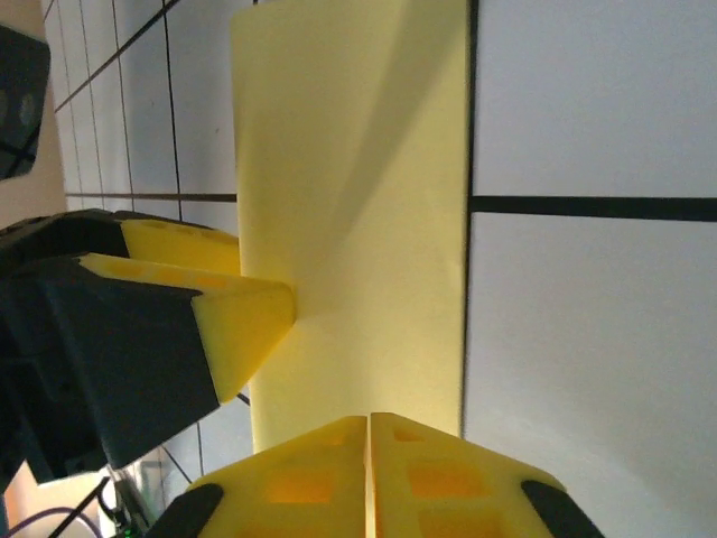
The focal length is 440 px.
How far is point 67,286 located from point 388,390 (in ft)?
0.30

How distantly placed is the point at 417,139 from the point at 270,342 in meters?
0.08

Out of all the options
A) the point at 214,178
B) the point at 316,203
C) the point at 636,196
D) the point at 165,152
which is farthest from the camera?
the point at 165,152

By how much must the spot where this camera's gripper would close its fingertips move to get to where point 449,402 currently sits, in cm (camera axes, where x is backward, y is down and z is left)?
(-2.8, 0.1, -2.3)

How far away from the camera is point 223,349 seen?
0.412ft

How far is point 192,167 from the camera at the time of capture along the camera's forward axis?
23.6 cm

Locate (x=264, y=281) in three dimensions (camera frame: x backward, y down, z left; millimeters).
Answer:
(-147, 3, 31)

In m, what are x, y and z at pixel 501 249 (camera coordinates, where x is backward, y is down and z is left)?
(-0.103, -0.006, -0.033)

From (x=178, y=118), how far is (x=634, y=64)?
226 mm

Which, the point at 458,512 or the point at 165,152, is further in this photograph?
the point at 165,152

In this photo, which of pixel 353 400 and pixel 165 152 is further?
pixel 165 152

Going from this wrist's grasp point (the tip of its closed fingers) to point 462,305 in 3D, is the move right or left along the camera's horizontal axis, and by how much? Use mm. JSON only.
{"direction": "right", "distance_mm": 25}

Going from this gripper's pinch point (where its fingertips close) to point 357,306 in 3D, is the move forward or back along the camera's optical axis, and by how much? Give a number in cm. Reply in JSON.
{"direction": "forward", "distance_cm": 5.1}

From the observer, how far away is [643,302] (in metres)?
0.08

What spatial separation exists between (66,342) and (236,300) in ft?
0.14

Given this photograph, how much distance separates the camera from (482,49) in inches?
3.94

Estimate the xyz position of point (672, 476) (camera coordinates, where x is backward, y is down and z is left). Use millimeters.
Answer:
(-82, 38, -59)

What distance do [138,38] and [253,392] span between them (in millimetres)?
237

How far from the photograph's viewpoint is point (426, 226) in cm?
11.9

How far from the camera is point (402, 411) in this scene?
0.445ft

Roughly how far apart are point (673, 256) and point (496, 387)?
0.05m

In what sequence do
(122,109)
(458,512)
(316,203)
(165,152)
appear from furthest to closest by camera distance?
(122,109)
(165,152)
(316,203)
(458,512)

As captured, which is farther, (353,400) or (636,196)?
(353,400)

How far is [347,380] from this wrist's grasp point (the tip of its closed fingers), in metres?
0.06

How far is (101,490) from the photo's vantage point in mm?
500

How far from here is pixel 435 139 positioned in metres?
0.11

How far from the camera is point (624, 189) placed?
82 mm
